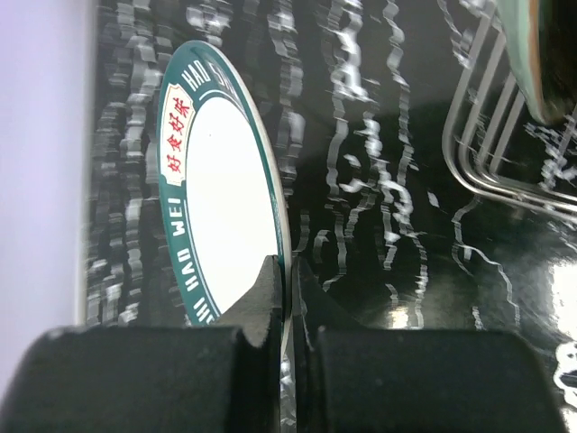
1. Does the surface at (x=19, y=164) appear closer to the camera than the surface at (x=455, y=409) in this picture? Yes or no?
no
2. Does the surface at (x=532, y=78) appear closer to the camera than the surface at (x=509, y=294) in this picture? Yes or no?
yes
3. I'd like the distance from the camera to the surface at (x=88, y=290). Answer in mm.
Roughly 477mm from the viewpoint.
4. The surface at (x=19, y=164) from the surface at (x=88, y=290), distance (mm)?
The distance is about 208mm.
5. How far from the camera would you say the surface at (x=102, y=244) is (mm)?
464mm or so.
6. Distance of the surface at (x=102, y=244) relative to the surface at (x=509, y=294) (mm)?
Looks like 459mm.
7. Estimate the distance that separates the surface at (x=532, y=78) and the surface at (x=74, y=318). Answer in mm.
Just about 573mm.
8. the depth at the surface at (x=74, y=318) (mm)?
The camera is 494mm from the surface at (x=74, y=318).
